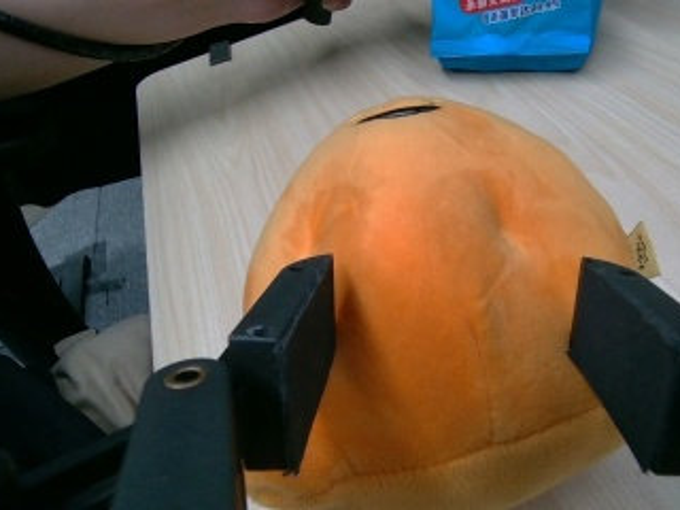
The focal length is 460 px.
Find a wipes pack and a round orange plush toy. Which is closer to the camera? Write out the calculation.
Wipes pack: at (494, 35), depth ≈ 31.8 cm
Round orange plush toy: at (455, 213), depth ≈ 9.9 cm
Comparison: 9.9 < 31.8
Closer to the camera: round orange plush toy
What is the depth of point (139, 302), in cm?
118.8
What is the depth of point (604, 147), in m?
0.270
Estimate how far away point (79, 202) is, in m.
1.526
